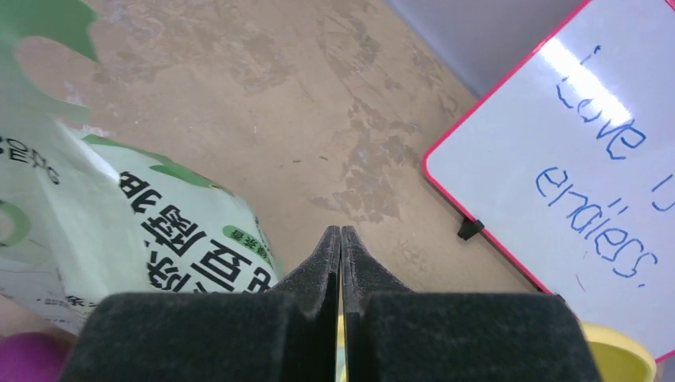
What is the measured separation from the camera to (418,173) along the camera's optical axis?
0.474 metres

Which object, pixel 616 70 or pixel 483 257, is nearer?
pixel 616 70

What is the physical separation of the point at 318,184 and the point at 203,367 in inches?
15.23

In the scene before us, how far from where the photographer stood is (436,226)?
1.506 feet

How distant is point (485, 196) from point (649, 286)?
0.765 feet

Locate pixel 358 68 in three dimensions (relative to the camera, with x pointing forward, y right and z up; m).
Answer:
(0.493, 0.021, 0.183)

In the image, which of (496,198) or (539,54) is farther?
(496,198)

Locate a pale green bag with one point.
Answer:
(119,216)

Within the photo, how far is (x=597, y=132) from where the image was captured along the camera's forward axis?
0.390 meters

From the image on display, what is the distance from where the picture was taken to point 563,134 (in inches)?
15.71

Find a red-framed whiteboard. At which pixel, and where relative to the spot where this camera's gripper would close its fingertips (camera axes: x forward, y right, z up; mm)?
(590, 158), offset (251, 290, 60)

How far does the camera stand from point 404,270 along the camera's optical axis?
42.2cm

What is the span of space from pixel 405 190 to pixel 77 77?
0.389 metres

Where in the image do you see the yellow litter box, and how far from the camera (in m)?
(628, 349), 0.302 m

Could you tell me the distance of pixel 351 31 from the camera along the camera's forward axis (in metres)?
0.511

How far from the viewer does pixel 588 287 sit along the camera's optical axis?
44.6 centimetres

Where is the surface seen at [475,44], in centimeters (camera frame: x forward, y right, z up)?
(54.1, 20.7, 24.0)

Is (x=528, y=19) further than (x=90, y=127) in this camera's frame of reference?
Yes

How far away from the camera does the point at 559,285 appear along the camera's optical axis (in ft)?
1.487

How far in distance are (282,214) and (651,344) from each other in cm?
50.8
